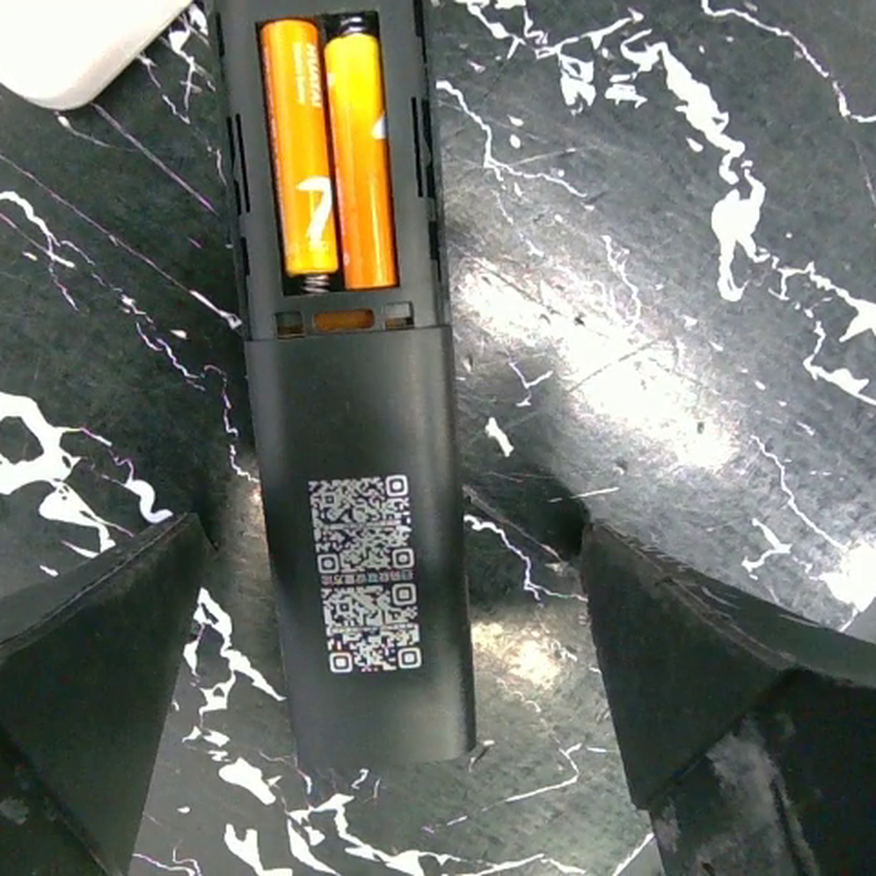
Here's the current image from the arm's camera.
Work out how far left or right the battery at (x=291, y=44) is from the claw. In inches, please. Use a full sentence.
Laterally, the battery at (x=291, y=44) lies away from the gripper tips by 0.6 inches left.
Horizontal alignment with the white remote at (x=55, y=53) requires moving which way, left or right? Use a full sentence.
To grasp the white remote at (x=55, y=53), the jaws have to slide left.
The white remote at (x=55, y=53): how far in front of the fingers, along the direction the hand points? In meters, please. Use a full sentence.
Moving straight along its axis, the tool tip reaches the level of the white remote at (x=55, y=53) after 0.050 meters.
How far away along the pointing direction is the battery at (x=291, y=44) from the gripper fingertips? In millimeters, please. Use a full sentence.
The approach-axis offset between the TCP and the battery at (x=291, y=44) is 45 millimeters.
